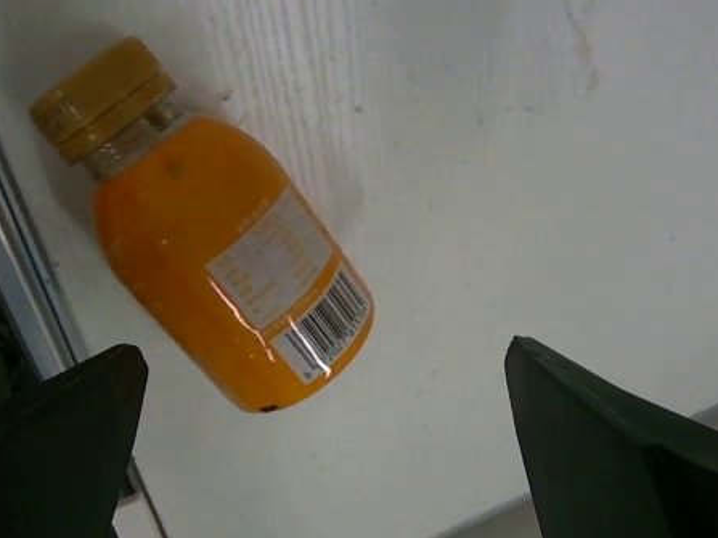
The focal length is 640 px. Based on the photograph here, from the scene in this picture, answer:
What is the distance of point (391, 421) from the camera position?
1.114 ft

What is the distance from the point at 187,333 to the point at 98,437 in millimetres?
71

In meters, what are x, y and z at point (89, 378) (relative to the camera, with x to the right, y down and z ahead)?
(-0.051, 0.021, 0.119)

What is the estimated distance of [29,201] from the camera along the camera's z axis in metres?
0.21

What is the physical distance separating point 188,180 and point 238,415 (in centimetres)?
15.1

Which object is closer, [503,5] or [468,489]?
[503,5]

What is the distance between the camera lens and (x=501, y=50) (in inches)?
10.03

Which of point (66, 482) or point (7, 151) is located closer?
point (66, 482)

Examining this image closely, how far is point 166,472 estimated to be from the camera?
11.54 inches

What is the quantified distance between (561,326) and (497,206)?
0.335 feet

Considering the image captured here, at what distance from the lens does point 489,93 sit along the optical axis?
0.862 ft

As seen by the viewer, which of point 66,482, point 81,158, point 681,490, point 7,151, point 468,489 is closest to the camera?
point 681,490

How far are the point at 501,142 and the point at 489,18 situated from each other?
0.05m

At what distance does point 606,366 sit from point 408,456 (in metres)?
0.14

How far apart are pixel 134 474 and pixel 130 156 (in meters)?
0.17

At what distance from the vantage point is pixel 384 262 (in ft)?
0.93

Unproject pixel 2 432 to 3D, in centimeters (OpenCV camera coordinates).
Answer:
(-5.2, 2.4, 9.1)

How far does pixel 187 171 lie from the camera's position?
0.575 ft

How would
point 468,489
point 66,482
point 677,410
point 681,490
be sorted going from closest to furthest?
point 681,490 → point 66,482 → point 468,489 → point 677,410

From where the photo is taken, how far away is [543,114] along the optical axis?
11.00 inches

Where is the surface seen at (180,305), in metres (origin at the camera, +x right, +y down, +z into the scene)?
(-0.052, 0.011, 0.185)

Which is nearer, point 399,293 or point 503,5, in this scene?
point 503,5

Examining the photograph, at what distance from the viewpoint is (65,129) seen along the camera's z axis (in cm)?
17.0
